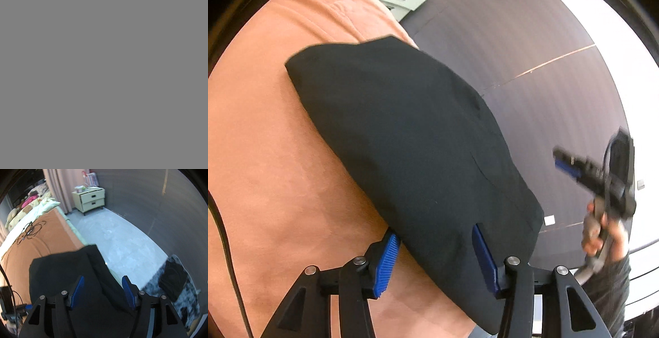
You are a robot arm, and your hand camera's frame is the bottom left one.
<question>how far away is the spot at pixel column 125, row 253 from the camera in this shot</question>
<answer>969 millimeters</answer>
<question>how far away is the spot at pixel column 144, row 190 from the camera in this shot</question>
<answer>733 millimeters</answer>
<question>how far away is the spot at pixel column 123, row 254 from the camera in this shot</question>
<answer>963 millimeters</answer>
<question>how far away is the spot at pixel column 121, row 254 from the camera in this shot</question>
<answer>960 millimeters</answer>
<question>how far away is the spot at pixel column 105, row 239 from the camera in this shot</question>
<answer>1099 millimeters</answer>
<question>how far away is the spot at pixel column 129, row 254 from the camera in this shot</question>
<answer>961 millimeters</answer>
